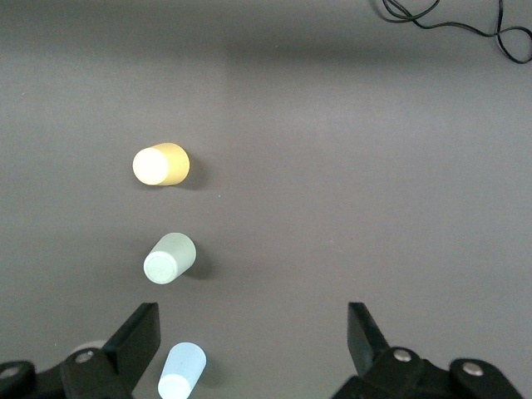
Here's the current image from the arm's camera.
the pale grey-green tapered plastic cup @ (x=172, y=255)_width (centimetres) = 6.5
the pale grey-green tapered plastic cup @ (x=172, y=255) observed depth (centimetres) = 51.8
